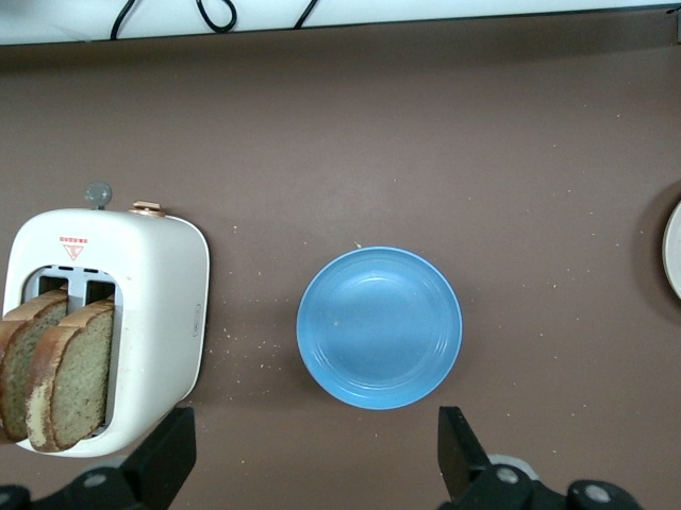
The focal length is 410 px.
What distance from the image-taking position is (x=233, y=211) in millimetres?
512

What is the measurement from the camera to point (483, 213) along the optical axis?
1.684 ft

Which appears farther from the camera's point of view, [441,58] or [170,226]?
[441,58]

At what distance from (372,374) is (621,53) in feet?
1.65

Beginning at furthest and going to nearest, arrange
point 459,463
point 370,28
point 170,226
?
point 370,28
point 170,226
point 459,463

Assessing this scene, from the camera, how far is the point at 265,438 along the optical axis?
20.71 inches

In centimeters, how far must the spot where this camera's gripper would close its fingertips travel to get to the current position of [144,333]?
25.8

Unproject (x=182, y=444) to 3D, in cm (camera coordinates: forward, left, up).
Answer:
(13.9, 5.5, -6.3)

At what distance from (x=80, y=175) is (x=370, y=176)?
361mm

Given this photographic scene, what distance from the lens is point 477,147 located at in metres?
0.51

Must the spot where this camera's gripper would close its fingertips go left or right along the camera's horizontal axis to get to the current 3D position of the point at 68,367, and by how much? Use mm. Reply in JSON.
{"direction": "left", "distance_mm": 195}

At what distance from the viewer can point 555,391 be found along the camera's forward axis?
0.52 meters

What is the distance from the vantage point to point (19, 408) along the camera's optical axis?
31.3 cm

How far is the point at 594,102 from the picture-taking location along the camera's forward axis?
1.664ft

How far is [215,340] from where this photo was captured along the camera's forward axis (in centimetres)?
51.9

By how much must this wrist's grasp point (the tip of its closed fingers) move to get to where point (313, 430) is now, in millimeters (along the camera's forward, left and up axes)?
(361, 29, -157)

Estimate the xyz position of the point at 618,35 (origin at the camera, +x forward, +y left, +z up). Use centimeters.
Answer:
(50.3, -33.8, 27.6)

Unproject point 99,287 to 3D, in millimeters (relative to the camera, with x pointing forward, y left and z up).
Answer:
(384, 230, -26)

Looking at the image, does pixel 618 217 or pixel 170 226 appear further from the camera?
pixel 618 217

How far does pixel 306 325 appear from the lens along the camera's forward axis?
0.51 m

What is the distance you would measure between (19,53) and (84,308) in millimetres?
381

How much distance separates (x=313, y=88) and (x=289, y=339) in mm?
313

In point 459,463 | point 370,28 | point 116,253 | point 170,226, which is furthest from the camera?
point 370,28

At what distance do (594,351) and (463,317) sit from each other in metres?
0.17

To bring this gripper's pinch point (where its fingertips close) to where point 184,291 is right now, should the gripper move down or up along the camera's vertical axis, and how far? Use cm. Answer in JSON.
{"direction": "up", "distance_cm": 2.9}

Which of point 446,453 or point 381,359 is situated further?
point 381,359

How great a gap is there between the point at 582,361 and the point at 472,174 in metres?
0.28
